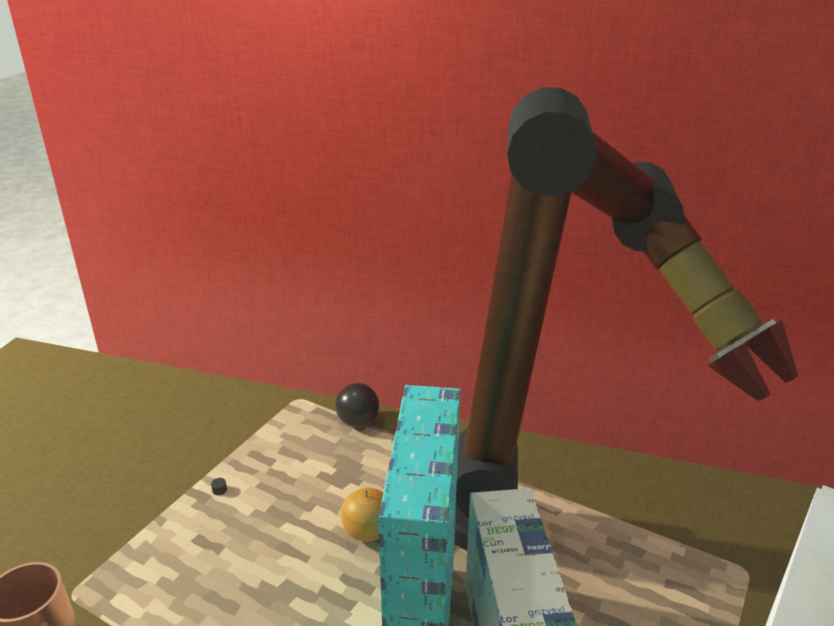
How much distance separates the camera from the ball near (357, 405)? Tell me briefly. From where the picture was taken, the ball near (357, 405) is about 43.4 in away.
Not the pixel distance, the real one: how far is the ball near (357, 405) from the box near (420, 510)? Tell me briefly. distance from the ball near (357, 405) to the box near (420, 510) is roughly 19.1 in
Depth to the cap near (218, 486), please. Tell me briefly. The distance from the camera to the cap near (218, 486) is 39.9 in.
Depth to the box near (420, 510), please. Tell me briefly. Measured from the camera, the box near (420, 510) is 24.7 in away.
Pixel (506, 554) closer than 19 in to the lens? Nope.
